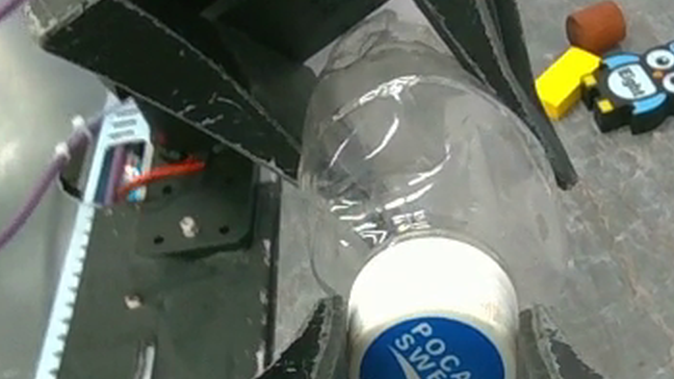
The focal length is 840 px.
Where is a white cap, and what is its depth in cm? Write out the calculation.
Position in the image: (432, 293)
Edges: (351, 335), (515, 335)
Span in the image = 515 - 351 = 164 px
True span ≈ 2.7 cm
Distance = focal length × true span / span in the image = 840 × 2.7 / 164 = 13.8 cm
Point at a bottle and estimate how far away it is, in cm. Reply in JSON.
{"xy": [438, 239], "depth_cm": 14.7}
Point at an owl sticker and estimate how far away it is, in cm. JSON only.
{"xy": [648, 87], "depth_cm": 49.6}
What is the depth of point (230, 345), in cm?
44.2
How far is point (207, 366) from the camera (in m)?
0.436
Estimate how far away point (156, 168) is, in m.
0.518
